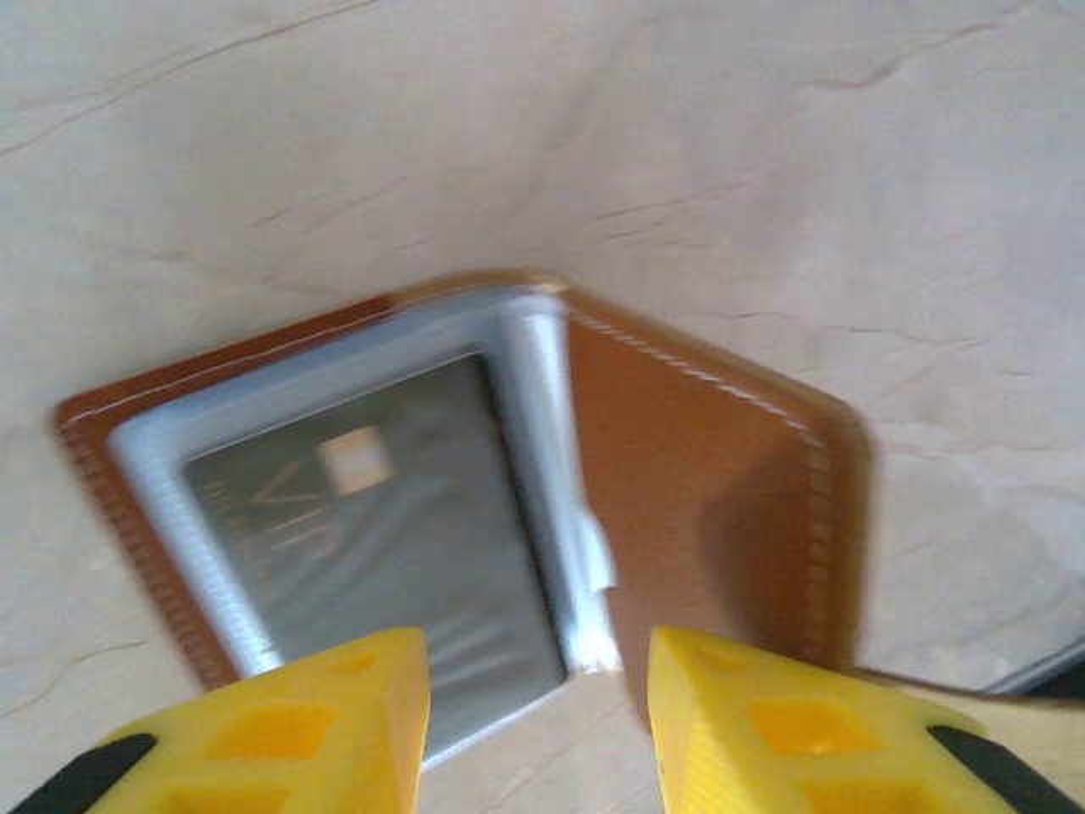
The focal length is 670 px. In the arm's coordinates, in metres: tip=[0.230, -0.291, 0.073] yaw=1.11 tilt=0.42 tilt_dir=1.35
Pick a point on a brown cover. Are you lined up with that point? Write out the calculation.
Brown cover: pixel (724, 470)
Going straight down, the gripper lands at: (432, 494)
Error right in the picture ≈ 0.026 m
Error up in the picture ≈ 0.027 m
Picture right, in the arm's axes = (cos(yaw), sin(yaw)) = (cos(1.11), sin(1.11)) = (0.445, 0.896)
Picture up, in the arm's axes = (-sin(yaw), cos(yaw)) = (-0.896, 0.445)
Move = error right · picture right + error up · picture up = 0.026 · (0.445, 0.896) + 0.027 · (-0.896, 0.445) = (-0.013, 0.035) m
Goal = tip + move = (0.230, -0.291) + (-0.013, 0.035) = (0.217, -0.256) m
Length of the move = √((-0.013)² + 0.035²) = 0.037 m
Lined up (within 0.02 m)? 0.037 ≥ 0.02, so no
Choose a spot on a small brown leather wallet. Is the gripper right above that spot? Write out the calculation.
Small brown leather wallet: pixel (495, 462)
Going straight down, the gripper lands at: (432, 494)
Error right in the picture ≈ 0.014 m
Error up in the picture ≈ 0.006 m
Picture right, in the arm's axes = (cos(yaw), sin(yaw)) = (cos(1.11), sin(1.11)) = (0.445, 0.896)
Picture up, in the arm's axes = (-sin(yaw), cos(yaw)) = (-0.896, 0.445)
Move = error right · picture right + error up · picture up = 0.014 · (0.445, 0.896) + 0.006 · (-0.896, 0.445) = (0.001, 0.015) m
Goal = tip + move = (0.230, -0.291) + (0.001, 0.015) = (0.231, -0.276) m
Length of the move = √(0.001² + 0.015²) = 0.015 m
Lined up (within 0.02 m)? 0.015 < 0.02, so yes
